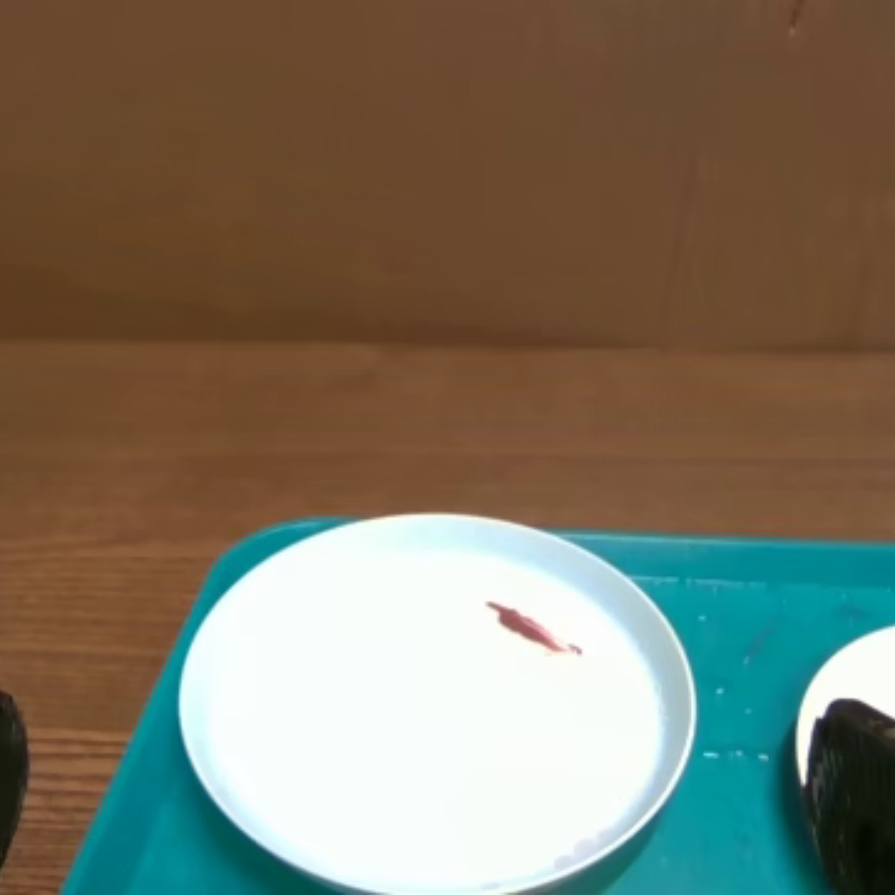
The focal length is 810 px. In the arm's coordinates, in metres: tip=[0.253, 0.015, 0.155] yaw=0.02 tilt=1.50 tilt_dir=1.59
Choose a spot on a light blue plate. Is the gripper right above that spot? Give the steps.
Light blue plate: pixel (436, 697)
Where the gripper would land: below the picture
Offset right in the picture ≈ 0.010 m
Offset up in the picture ≈ 0.154 m
Picture right, in the arm's axes = (cos(yaw), sin(yaw)) = (cos(0.02), sin(0.02)) = (1.000, 0.020)
Picture up, in the arm's axes = (-sin(yaw), cos(yaw)) = (-0.020, 1.000)
Move = offset right × picture right + offset up × picture up = 0.010 × (1.000, 0.020) + 0.154 × (-0.020, 1.000) = (0.007, 0.154) m
Goal = tip + move = (0.253, 0.015) + (0.007, 0.154) = (0.260, 0.169) m
Distance to move = √(0.007² + 0.154²) = 0.154 m
Lined up (within 0.02 m)? 0.154 ≥ 0.02, so no
